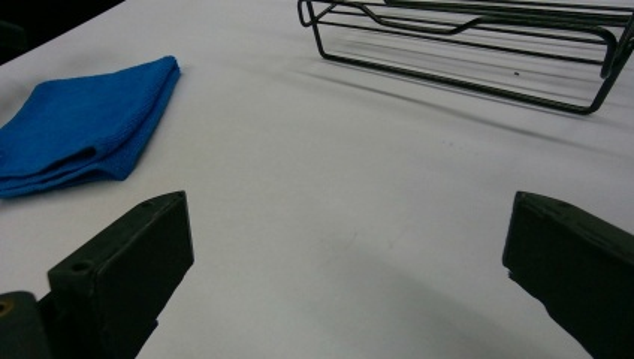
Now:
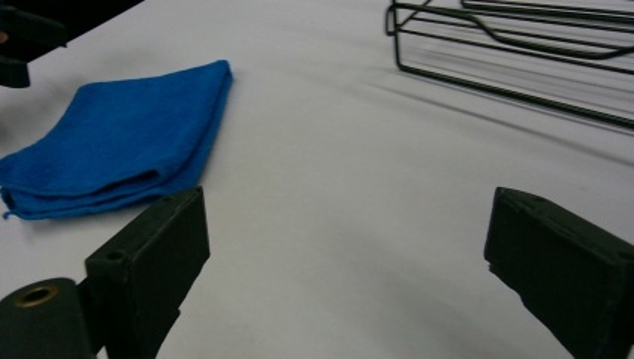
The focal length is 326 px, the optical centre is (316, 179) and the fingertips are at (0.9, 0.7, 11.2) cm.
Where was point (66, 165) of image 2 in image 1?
[19, 151]
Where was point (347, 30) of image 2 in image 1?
[285, 27]
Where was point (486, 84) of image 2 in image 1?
[398, 67]
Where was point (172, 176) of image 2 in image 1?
[110, 153]
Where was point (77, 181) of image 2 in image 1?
[27, 164]
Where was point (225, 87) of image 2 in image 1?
[170, 80]
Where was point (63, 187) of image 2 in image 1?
[14, 169]
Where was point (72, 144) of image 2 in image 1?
[27, 134]
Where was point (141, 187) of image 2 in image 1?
[82, 164]
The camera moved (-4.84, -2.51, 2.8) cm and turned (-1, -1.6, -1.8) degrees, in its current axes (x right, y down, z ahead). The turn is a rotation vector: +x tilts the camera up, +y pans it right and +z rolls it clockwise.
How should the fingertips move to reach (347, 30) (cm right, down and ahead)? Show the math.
Match in image 1: (285, 27)
Lens distortion: small
Without the rotation = (285, 27) rotated by (1, 1.6, 1.8) degrees = (299, 20)
Shift in x = 299 - 347 = -48 px
Pixels from centre = 299 - 316 = -17 px
Depth = (focal length · move right - pixels from centre · move ahead) / shift = (326 · (-4.84) - (-17) · 2.8) / (-48) = (-1577.84 - (-47.6)) / (-48) = -1530.24 / (-48) = 31.9 cm
Right of the camera = (x - centre x) · depth / focal length = (347 - 316) · 31.9 / 326 = 3.0 cm
Down from the camera = (y - centre y) · depth / focal length = (30 - 179) · 31.9 / 326 = -14.6 cm
Offset = (right, down, depth) - fingertips = (3.0, -14.6, 31.9) - (0.9, 0.7, 11.2) = (2.1, -15.3, 20.7) cm
Between the fingers? no
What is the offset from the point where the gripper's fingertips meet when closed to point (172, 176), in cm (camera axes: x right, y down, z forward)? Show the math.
Match in image 1: (110, 153)
Lens distortion: small
Without the rotation = (110, 153) rotated by (1, 1.6, 1.8) degrees = (123, 142)
Shift in x = 123 - 172 = -49 px
Pixels from centre = 123 - 316 = -193 px
Depth = (focal length · move right - pixels from centre · move ahead) / shift = (326 · (-4.84) - (-193) · 2.8) / (-49) = (-1577.84 - (-540.4)) / (-49) = -1037.44 / (-49) = 21.2 cm
Right of the camera = (x - centre x) · depth / focal length = (172 - 316) · 21.2 / 326 = -9.4 cm
Down from the camera = (y - centre y) · depth / focal length = (176 - 179) · 21.2 / 326 = -0.2 cm
Offset = (right, down, depth) - fingertips = (-9.4, -0.2, 21.2) - (0.9, 0.7, 11.2) = (-10.3, -0.9, 10.0) cm
Between the fingers? no
